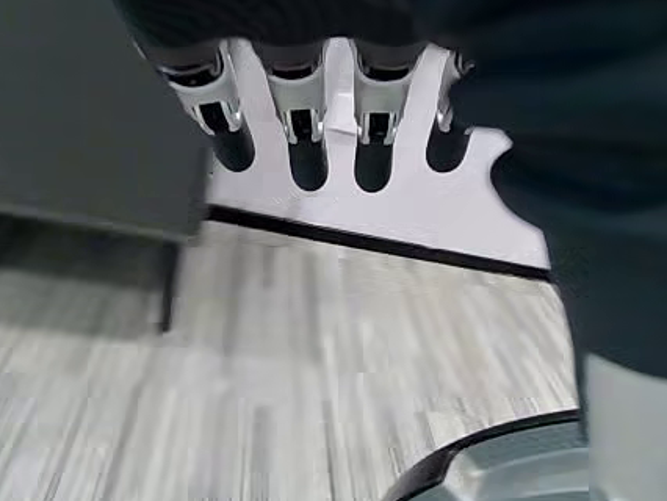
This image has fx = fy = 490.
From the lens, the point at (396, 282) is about 114.0cm away.
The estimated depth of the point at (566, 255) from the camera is 6.6cm.
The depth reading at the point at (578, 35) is 4.7cm.
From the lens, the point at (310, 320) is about 96.2cm away.
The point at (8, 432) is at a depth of 63.9cm.
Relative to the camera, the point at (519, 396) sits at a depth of 99.4cm.
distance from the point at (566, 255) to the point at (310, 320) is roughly 91.0cm
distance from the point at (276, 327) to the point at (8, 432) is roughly 42.4cm
